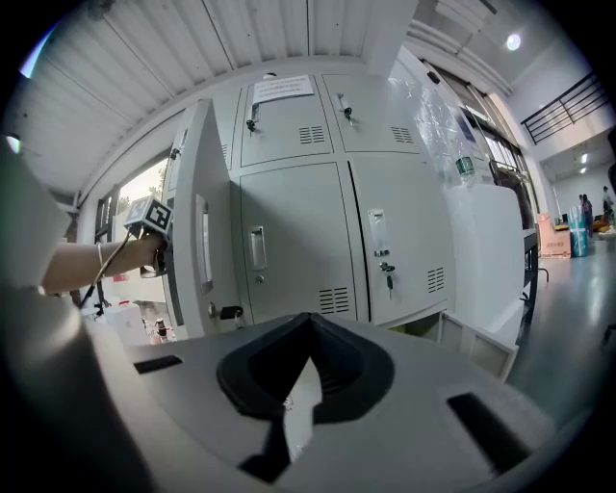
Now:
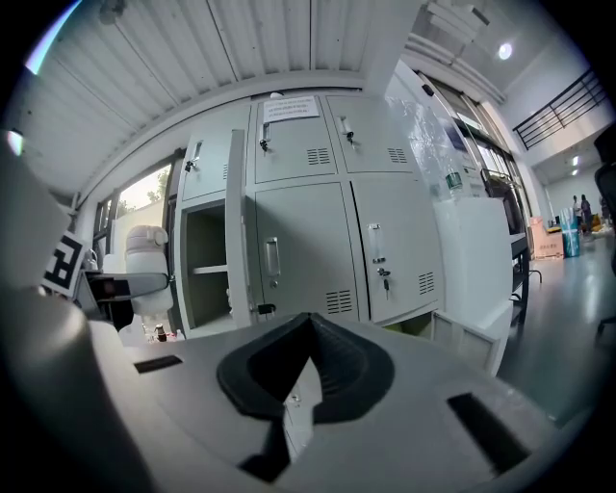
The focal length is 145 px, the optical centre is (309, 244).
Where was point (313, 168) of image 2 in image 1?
[305, 147]
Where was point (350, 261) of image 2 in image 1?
[348, 254]
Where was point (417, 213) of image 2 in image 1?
[426, 199]
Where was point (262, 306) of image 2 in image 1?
[227, 308]
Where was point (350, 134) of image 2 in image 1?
[348, 110]
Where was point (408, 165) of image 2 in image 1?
[415, 145]
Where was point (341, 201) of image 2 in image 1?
[337, 184]
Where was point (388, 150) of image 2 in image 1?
[392, 129]
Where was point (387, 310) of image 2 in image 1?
[390, 311]
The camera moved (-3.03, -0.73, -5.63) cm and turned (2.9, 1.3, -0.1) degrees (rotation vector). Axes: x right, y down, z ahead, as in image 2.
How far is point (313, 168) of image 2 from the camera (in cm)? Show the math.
In image 1: (305, 147)
Lens distortion: too large to triangulate
Depth ≈ 42.4 cm
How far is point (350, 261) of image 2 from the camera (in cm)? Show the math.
In image 1: (348, 254)
Lens distortion: small
Without the rotation = (348, 254) rotated by (-2.9, -1.3, 0.1) degrees = (345, 261)
Disparity in x = 345 - 350 = -5 px, too small to triangulate
Depth ≈ 39.6 cm
